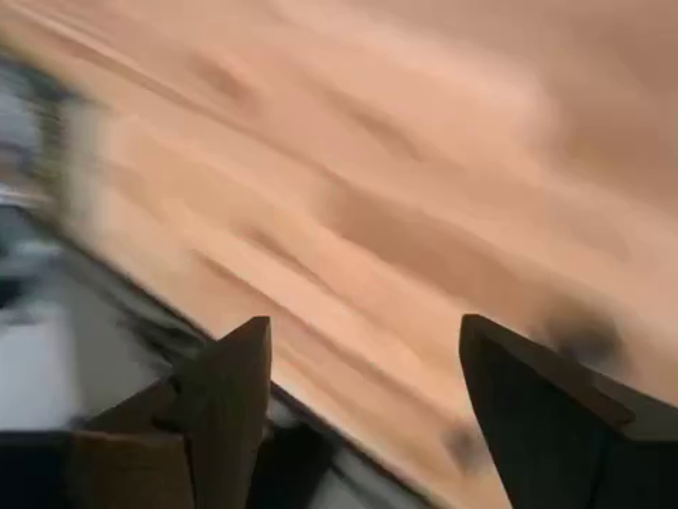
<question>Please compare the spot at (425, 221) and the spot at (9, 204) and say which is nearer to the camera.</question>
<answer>spot at (425, 221)</answer>
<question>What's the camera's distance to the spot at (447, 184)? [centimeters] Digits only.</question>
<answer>25.2</answer>
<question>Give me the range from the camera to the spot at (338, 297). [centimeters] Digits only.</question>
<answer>33.6</answer>
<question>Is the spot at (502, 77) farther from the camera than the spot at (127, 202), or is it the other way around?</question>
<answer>spot at (127, 202)</answer>
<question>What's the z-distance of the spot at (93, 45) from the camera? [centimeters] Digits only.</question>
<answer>38.6</answer>
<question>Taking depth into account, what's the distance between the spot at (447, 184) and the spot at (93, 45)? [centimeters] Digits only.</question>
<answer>33.2</answer>
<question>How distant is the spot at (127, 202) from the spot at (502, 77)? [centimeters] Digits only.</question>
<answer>37.3</answer>
